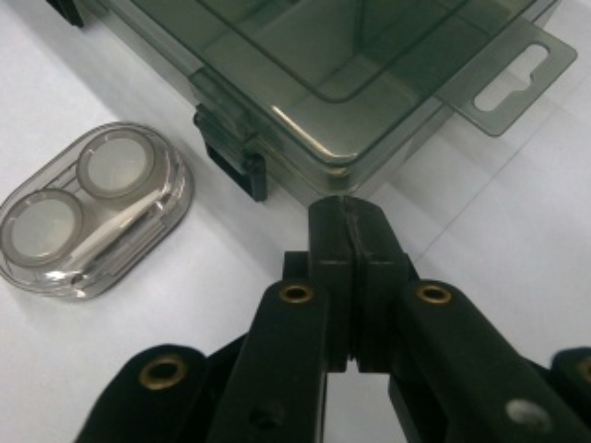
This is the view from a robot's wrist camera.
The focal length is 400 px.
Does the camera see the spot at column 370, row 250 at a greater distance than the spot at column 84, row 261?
no
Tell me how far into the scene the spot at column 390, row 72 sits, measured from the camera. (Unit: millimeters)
approximately 102 millimeters
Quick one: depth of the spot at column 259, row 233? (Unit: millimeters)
approximately 138 millimeters
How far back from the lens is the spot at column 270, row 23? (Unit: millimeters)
approximately 112 millimeters
